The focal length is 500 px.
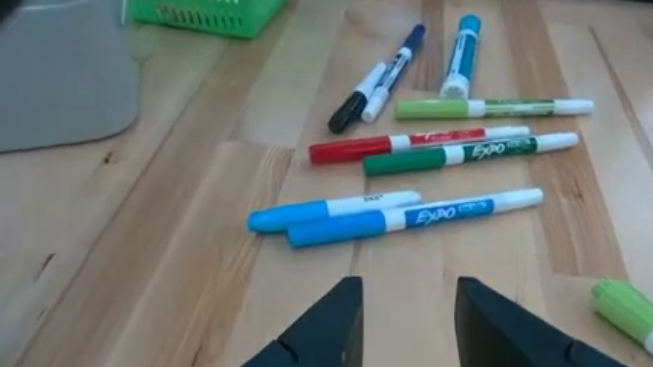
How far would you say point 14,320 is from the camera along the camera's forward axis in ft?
0.702

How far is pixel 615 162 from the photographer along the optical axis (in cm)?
29.4

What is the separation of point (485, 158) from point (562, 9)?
0.267 meters

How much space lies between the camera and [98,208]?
0.868 ft

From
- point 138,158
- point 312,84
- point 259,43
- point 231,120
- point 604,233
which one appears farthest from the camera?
point 259,43

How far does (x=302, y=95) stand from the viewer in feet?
1.140

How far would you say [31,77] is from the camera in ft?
0.883

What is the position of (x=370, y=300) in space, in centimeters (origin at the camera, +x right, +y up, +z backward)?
(2.0, -5.3, -21.9)

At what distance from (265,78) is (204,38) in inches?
3.17

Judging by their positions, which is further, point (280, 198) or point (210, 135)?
point (210, 135)

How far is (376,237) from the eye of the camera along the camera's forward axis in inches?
9.76

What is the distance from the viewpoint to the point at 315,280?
0.228m

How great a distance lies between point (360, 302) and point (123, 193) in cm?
21.5

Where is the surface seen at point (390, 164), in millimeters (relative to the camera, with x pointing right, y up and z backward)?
(37, 11, -279)

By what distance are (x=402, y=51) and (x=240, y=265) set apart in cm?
21.7

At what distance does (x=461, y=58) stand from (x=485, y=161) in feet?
0.328

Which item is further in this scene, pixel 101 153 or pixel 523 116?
pixel 523 116

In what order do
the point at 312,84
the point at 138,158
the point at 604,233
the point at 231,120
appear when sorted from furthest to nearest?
the point at 312,84 > the point at 231,120 > the point at 138,158 > the point at 604,233

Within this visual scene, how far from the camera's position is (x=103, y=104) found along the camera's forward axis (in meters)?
0.293

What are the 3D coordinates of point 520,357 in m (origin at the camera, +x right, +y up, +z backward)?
(0.028, -0.025, -0.068)

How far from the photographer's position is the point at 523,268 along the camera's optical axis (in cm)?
23.2

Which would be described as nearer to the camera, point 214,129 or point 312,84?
point 214,129

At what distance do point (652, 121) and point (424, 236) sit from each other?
0.206m
